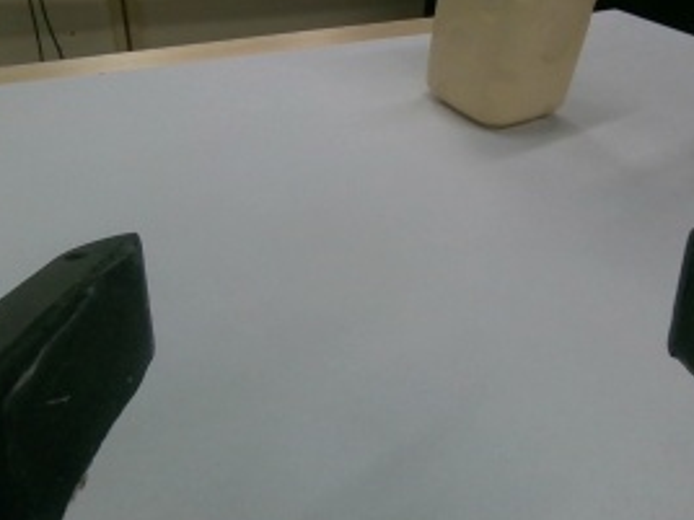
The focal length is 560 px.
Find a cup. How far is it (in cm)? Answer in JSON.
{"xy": [511, 27], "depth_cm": 33.6}
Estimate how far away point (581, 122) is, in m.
0.402
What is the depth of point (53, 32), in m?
1.329
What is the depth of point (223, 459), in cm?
17.4
